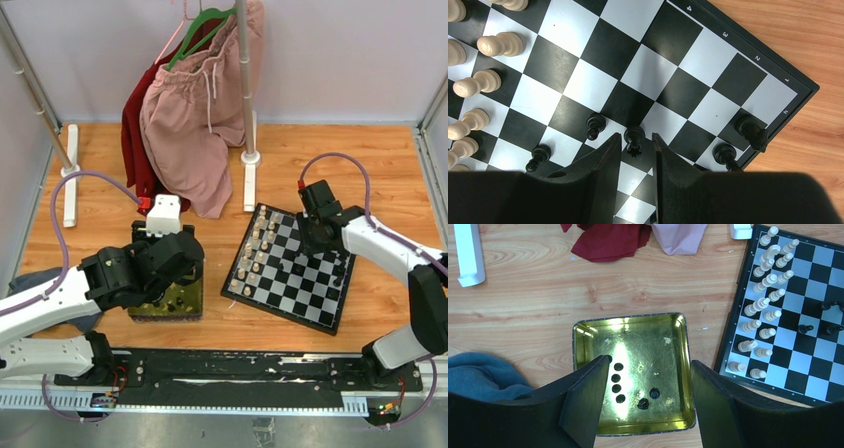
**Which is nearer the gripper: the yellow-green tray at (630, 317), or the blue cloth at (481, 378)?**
yellow-green tray

